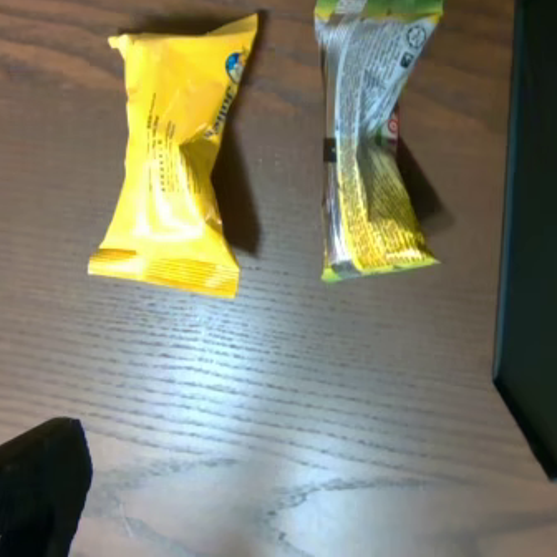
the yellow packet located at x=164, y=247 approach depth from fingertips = 13.4 centimeters
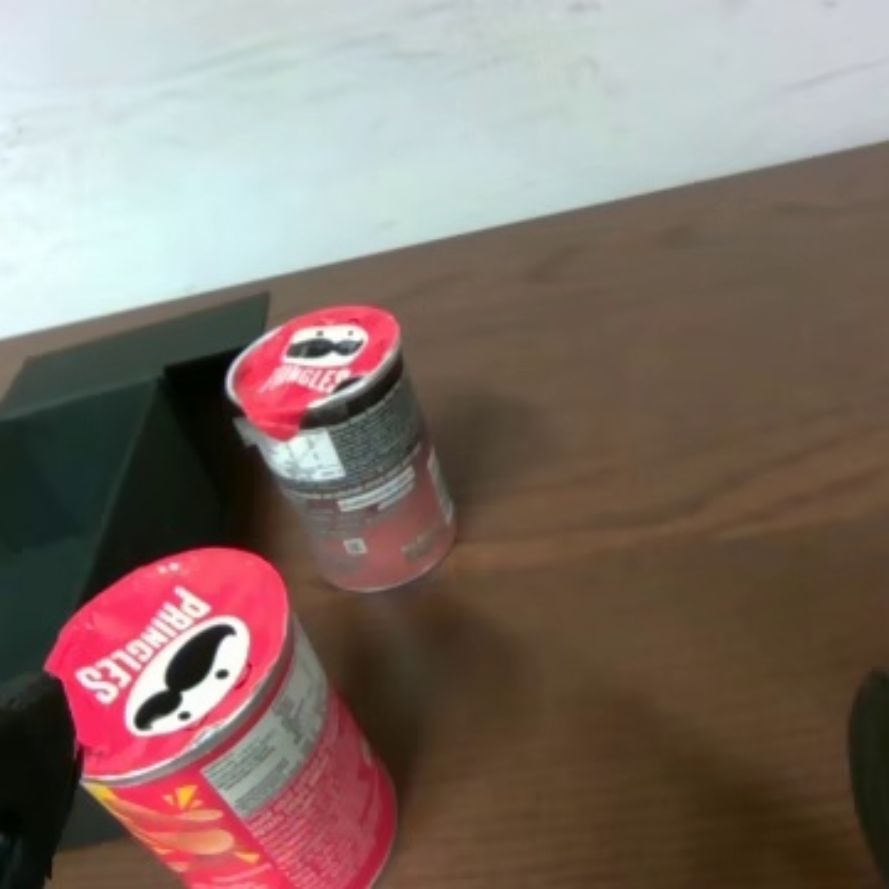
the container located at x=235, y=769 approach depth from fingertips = 6.8 centimeters
